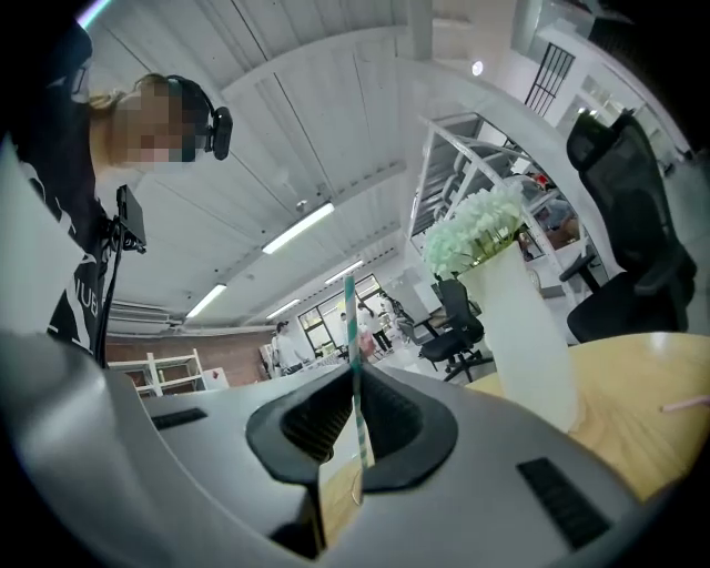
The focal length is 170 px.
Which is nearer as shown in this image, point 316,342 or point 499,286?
point 499,286

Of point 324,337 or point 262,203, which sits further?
point 324,337

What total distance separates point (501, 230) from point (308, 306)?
15.969ft

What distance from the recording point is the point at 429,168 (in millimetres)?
1297

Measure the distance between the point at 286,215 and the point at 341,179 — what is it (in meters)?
1.009

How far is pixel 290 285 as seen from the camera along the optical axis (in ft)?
14.622

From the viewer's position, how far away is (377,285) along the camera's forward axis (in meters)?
4.774

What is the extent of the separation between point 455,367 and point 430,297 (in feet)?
12.416

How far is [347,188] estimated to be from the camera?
2.511 metres

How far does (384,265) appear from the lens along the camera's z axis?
190.82 inches

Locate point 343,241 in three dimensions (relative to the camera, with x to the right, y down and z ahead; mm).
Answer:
(-338, -1003, 3950)

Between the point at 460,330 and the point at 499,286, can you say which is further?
the point at 460,330

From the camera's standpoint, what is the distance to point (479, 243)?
0.432 feet

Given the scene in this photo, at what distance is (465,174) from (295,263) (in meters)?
3.544

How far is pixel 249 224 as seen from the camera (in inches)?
84.31

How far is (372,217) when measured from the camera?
11.974 feet

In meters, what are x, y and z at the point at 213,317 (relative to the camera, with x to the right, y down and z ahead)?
(-3.744, 0.908, 3.538)

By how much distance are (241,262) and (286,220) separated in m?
1.157

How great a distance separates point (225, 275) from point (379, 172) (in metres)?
3.311

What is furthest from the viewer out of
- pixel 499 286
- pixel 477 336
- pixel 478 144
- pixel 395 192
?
pixel 395 192

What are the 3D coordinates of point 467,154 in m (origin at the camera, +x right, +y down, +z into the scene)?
(0.699, -0.815, 0.796)

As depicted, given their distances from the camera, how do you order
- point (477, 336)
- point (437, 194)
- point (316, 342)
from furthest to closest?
point (316, 342), point (437, 194), point (477, 336)

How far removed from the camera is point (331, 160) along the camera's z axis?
1.904 meters
